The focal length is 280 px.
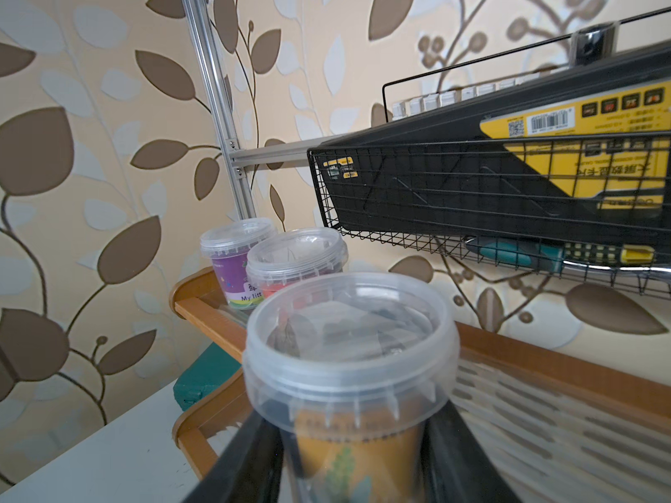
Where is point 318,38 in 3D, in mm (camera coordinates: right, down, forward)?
(-25, -311, 435)

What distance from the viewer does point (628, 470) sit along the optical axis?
10.4 centimetres

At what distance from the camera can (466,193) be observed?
19.2 centimetres

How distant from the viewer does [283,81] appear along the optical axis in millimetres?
517

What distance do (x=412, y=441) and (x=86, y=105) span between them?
2.321ft

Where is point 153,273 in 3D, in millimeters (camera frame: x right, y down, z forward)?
(-394, 43, 630)

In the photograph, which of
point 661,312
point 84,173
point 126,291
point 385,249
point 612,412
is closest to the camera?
point 612,412

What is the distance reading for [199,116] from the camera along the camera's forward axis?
25.68 inches

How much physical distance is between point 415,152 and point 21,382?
72.9cm

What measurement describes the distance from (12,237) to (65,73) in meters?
0.269

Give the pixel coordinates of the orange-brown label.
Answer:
[360, 466]

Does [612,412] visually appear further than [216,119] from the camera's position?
No

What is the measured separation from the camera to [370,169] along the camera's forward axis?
23.9 centimetres

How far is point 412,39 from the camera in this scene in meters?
0.334

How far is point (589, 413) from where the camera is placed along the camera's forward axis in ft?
0.406

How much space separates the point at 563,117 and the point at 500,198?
0.174ft

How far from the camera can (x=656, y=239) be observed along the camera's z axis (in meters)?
0.144

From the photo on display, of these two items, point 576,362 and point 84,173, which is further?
point 84,173
